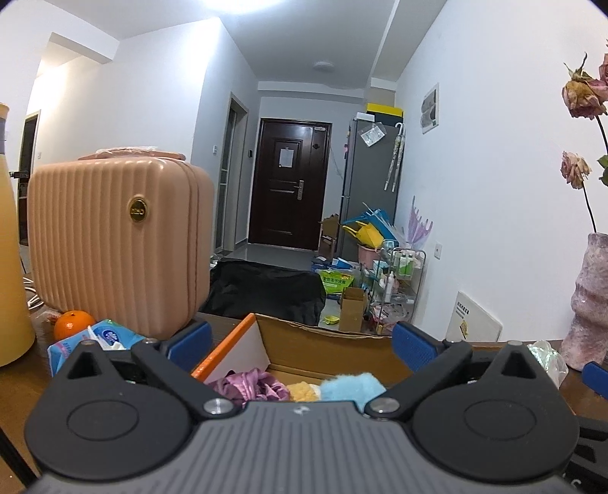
From the look of it, the surface at x=469, y=311 is 1.13 m from the camera.
Looking through the camera, the surface at x=299, y=65 is about 3.28 m away.
Between the surface at x=207, y=97 and the surface at x=431, y=296, the distance is 2.63 m.
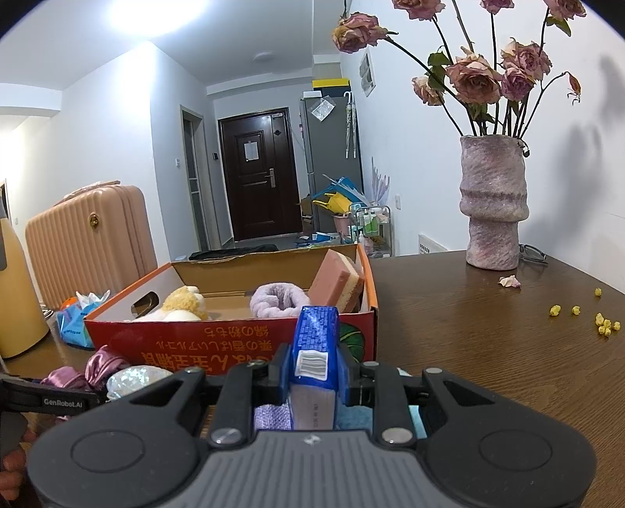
From the look of it, the surface at x=371, y=181 is 2.41 m from the camera.
Looking through the camera, the surface at x=546, y=148 is about 0.44 m away.
Between the surface at x=342, y=37 and the surface at x=254, y=357, the distance is 0.39 m.
